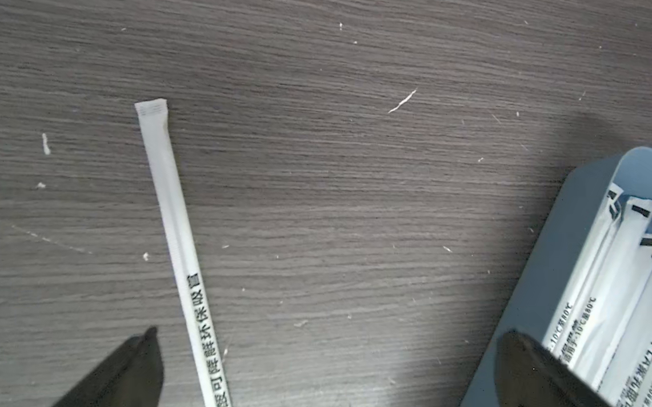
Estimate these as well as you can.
### Of pixel (555, 164) and pixel (116, 224), is the latter farther from the camera?
No.

### Of pixel (504, 400) and pixel (251, 242), is the latter farther from the camera?
Yes.

### Estimate, in the real 3D scene, the distance from pixel (555, 164) to pixel (116, 224). A rough figure will do. Write numbers in words.
Ten inches.

### In this picture, how far from the camera is pixel (328, 10)? A rough figure will do. Write numbers in words.
Eight inches.

### For this image, determine the depth of pixel (332, 212). A rough figure will do. Write numbers in words.
Eight inches.

### Can you measure pixel (332, 212) to pixel (328, 10)? A rough figure will do. Write numbers in words.
Four inches.

### Measure the straight-line distance from pixel (492, 360) to pixel (504, 400). A rough figure will do. Write numbers in words.
Six inches.

